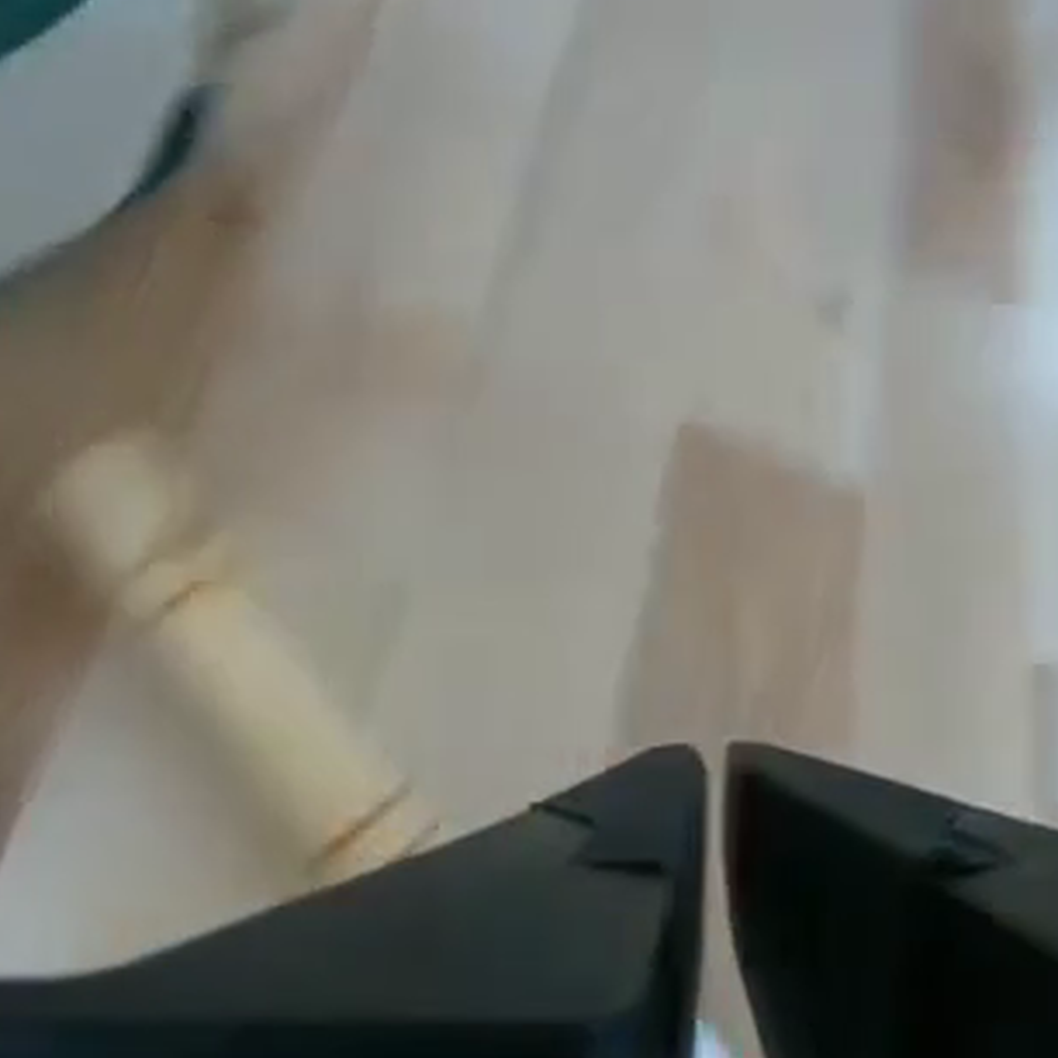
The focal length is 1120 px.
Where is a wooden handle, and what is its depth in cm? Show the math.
Position in the image: (157, 558)
Edges: (188, 697), (280, 630)
Size in the image = sqrt((280 - 188)^2 + (697 - 630)^2) = 114 px
True size ≈ 1.8 cm
Depth = focal length * true size / size in the image = 1120 * 1.8 / 114 = 17.7 cm
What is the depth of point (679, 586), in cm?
22.3
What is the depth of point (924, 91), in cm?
32.6
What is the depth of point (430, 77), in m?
0.255
